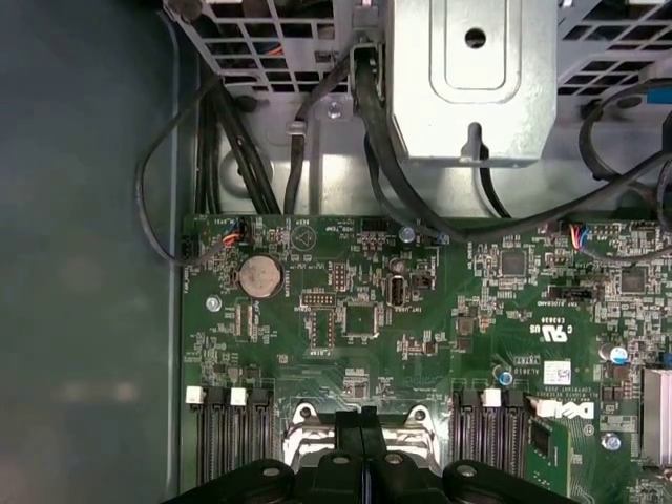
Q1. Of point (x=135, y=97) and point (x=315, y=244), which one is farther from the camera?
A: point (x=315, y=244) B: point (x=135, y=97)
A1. A: point (x=315, y=244)

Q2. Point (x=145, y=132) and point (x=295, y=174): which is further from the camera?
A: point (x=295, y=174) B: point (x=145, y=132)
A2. A: point (x=295, y=174)

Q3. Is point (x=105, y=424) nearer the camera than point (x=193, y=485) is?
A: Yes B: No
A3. A: Yes

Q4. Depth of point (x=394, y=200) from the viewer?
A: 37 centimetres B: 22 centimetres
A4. B: 22 centimetres

